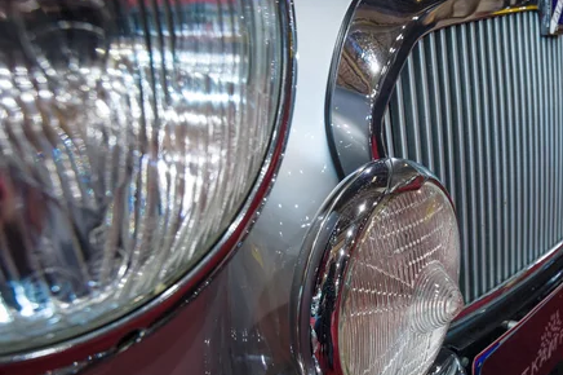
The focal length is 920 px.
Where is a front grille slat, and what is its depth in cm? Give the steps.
Pixel: (505, 133)
Edge pixels: (500, 17), (510, 278)
Size in pixels = sqrt((510 - 500)^2 + (278 - 17)^2) = 261 px
Real size: about 23.4 cm
Distance = focal length * real size / size in pixels = 920 * 23.4 / 261 = 82.5 cm
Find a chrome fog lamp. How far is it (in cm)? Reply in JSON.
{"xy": [377, 289], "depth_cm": 61.8}
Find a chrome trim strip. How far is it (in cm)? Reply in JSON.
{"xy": [527, 272], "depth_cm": 89.3}
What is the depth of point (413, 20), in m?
0.691
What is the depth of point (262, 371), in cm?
63.1
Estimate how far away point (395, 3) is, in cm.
68.6
